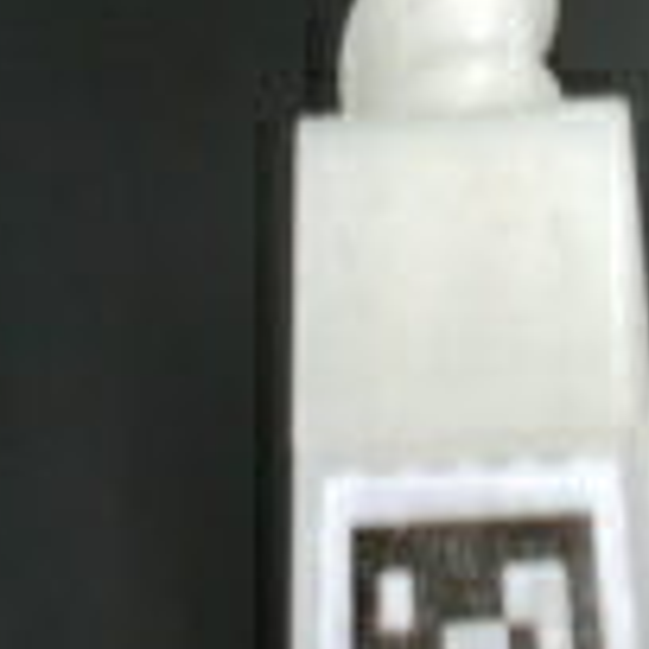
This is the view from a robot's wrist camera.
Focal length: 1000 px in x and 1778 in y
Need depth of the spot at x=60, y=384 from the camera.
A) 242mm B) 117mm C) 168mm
C)
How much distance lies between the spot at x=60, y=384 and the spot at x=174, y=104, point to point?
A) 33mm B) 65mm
A)
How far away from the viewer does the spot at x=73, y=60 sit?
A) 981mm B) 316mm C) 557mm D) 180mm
D)
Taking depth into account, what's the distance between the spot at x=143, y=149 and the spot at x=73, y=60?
16mm.
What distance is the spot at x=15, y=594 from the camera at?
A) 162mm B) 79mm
A)
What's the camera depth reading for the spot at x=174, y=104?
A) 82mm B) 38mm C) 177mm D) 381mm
C)
